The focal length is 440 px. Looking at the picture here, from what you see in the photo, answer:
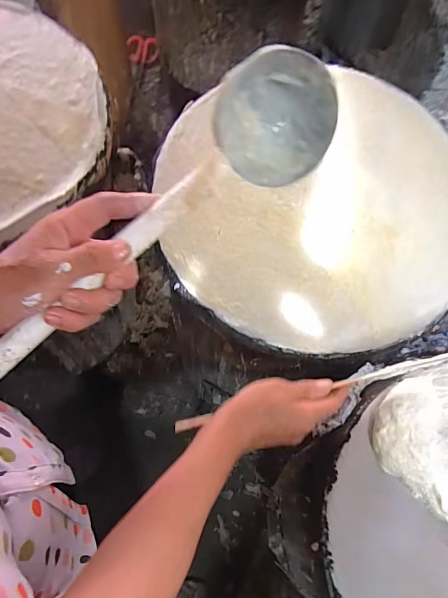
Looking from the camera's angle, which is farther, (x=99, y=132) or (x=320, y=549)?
(x=99, y=132)

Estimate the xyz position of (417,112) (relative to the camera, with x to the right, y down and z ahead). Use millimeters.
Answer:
(237, -214, 614)

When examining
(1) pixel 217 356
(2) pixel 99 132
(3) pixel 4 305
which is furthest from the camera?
(1) pixel 217 356

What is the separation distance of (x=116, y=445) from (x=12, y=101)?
2.879 feet

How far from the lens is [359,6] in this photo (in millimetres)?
1421

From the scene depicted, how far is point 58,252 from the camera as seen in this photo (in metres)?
0.309

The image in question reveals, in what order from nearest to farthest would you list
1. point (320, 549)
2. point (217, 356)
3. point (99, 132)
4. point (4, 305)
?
1. point (4, 305)
2. point (320, 549)
3. point (99, 132)
4. point (217, 356)

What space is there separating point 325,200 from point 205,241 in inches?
5.66

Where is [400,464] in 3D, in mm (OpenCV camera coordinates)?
(171, 165, 409)

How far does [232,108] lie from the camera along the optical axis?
0.368m

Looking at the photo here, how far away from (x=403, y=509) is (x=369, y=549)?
0.050 metres

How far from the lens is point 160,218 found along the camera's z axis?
0.343 meters

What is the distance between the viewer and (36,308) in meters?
0.304

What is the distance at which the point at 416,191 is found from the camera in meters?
0.563

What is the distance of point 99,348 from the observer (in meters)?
0.895

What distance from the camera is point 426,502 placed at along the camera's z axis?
0.396 meters

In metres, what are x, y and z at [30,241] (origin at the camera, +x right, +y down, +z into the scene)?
(-0.131, -0.033, 0.305)

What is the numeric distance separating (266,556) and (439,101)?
101.3 centimetres

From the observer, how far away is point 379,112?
61.0 cm

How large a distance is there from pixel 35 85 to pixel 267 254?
1.163 ft

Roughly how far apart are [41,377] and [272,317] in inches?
24.71

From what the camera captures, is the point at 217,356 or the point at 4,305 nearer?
the point at 4,305
